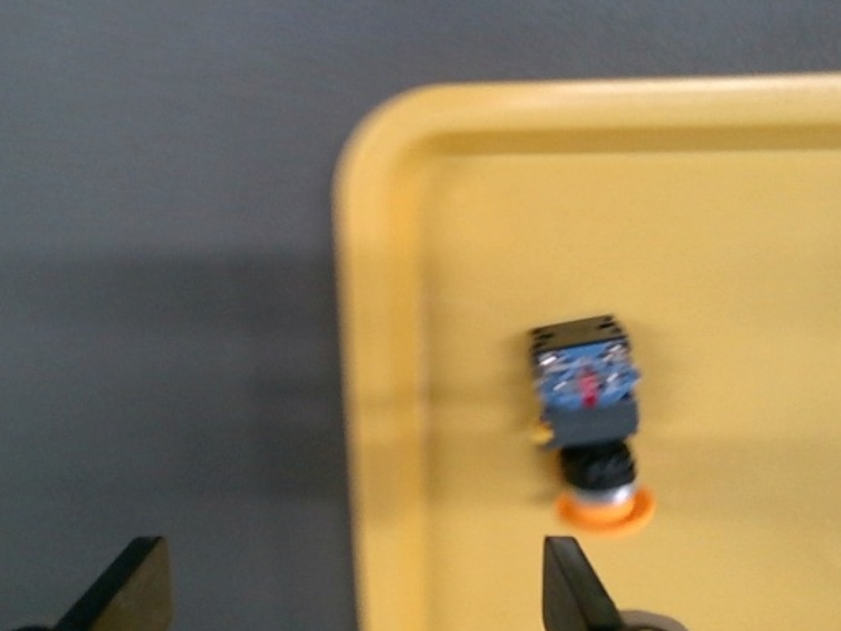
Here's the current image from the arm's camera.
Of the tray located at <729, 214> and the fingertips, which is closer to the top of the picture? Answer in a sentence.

The tray located at <729, 214> is nearer the top of the picture than the fingertips.

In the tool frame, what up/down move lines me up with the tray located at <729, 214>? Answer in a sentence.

It's 9.4 centimeters up.

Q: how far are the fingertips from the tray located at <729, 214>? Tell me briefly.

About 18.1 centimeters.

